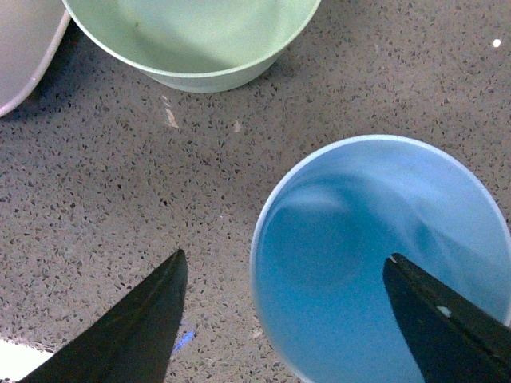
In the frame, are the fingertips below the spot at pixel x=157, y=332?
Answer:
No.
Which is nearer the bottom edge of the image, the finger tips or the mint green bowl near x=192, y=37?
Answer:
The finger tips are closer to the bottom edge than the mint green bowl near x=192, y=37.
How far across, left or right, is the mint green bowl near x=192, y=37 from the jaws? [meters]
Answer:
Seen from the wrist camera, the mint green bowl near x=192, y=37 is offset from the fingertips by 0.044 meters left.
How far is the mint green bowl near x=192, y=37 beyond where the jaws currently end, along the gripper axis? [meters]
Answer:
Projected onto the approach axis, the distance from the fingertips to the mint green bowl near x=192, y=37 comes to 0.121 meters.
